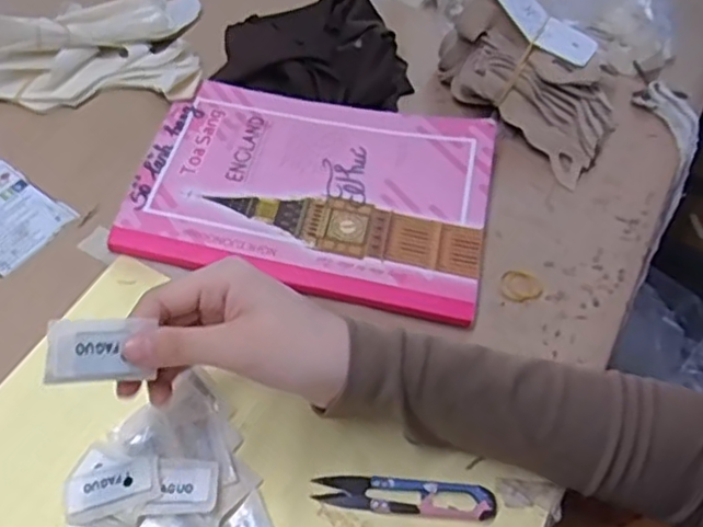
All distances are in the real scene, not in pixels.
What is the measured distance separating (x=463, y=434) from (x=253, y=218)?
7.92 inches

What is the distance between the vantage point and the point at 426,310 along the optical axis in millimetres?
474

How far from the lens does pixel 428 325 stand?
480mm

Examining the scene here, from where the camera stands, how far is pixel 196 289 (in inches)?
13.72

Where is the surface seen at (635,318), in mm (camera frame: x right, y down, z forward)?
(371, 72, 986)

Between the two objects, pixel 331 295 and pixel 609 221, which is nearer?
pixel 331 295

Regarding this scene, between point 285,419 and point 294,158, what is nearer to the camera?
point 285,419

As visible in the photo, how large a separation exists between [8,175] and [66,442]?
21.6 centimetres

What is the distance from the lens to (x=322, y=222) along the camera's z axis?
0.494m

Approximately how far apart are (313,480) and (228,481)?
49mm

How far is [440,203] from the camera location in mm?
514

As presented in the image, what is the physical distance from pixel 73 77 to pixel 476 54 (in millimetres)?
321

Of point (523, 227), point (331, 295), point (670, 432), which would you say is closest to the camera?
point (670, 432)

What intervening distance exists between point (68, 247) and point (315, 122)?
0.206 m

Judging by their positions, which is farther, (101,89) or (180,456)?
(101,89)

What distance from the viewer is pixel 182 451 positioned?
1.305 ft

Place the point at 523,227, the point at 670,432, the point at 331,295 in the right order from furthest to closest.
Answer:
the point at 523,227 > the point at 331,295 > the point at 670,432

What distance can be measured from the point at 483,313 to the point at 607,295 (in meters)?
0.089

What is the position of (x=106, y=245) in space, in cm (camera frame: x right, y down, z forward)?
(-17.0, -1.2, 48.3)

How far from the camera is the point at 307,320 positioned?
354 mm

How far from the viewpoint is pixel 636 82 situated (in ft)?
2.037

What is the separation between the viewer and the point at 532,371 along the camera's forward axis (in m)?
0.387

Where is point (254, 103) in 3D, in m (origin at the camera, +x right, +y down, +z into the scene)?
(-0.077, -0.125, 0.557)
